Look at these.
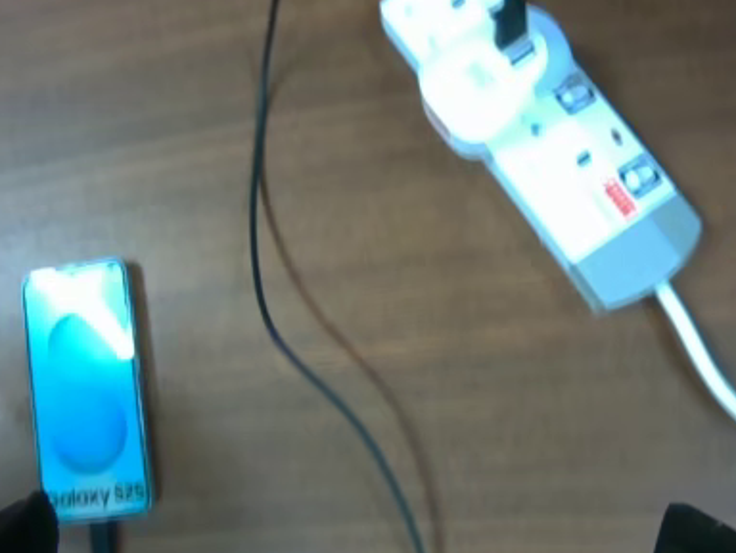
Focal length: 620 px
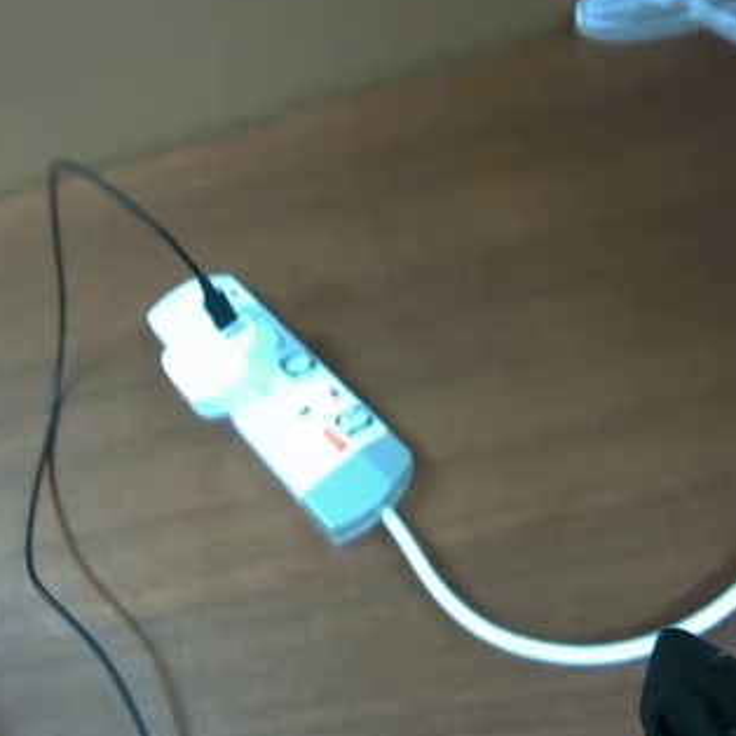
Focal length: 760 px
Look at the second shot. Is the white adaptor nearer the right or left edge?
Left

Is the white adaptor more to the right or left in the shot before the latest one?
Right

